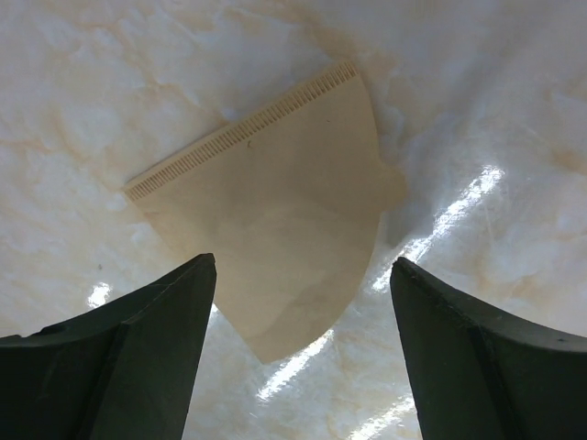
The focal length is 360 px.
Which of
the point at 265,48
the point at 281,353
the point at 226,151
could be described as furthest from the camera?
the point at 281,353

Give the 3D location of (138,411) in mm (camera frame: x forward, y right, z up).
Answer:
(83, -37, -45)

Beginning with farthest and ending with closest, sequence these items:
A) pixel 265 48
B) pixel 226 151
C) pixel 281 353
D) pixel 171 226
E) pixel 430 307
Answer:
1. pixel 281 353
2. pixel 171 226
3. pixel 226 151
4. pixel 265 48
5. pixel 430 307

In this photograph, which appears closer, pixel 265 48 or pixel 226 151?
pixel 265 48

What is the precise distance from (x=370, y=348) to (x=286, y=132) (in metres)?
0.121

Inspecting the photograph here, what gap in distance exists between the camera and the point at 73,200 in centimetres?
17.4

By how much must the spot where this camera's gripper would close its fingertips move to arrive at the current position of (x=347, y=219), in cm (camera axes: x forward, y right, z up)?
(0.5, 2.0, 2.0)

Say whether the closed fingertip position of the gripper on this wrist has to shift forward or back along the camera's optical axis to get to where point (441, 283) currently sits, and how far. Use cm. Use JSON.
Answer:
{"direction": "back", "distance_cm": 3.9}

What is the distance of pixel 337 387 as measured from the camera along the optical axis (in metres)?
0.207

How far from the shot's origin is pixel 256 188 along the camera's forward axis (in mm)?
154

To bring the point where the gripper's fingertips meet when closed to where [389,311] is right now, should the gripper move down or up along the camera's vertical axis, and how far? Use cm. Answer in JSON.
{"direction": "down", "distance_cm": 2.5}

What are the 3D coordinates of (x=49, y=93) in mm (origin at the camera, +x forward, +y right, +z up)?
(150, -105, 54)

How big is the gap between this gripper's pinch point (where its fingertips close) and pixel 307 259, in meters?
0.019

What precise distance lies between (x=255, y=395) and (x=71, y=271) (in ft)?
0.430

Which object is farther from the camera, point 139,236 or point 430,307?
point 139,236

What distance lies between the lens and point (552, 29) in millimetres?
112

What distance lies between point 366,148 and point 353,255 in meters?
0.050

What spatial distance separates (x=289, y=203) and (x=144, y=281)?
96mm

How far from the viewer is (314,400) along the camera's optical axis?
0.216 meters

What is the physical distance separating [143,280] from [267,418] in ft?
0.403

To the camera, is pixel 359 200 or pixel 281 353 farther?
pixel 281 353

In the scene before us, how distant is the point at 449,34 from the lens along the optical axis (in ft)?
0.383

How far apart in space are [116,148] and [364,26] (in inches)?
4.49

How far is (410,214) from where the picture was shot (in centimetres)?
14.9

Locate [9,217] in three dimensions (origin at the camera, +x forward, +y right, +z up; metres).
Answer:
(0.187, -0.152, 0.001)

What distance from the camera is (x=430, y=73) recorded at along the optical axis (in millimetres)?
123

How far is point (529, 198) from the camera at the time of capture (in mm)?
138
